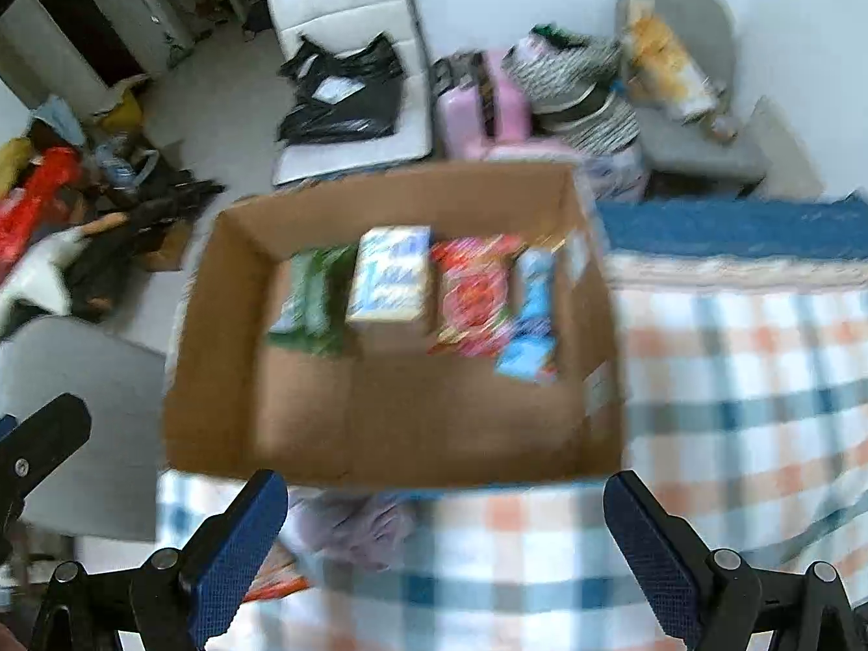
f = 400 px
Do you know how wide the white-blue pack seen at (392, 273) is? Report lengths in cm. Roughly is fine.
7cm
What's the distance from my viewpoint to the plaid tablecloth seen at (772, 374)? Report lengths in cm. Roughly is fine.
30cm
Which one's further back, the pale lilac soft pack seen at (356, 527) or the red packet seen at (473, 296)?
The red packet
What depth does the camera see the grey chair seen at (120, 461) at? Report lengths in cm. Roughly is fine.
56cm
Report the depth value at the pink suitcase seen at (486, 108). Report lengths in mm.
859mm
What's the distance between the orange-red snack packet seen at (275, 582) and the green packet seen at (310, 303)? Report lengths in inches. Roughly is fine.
10in
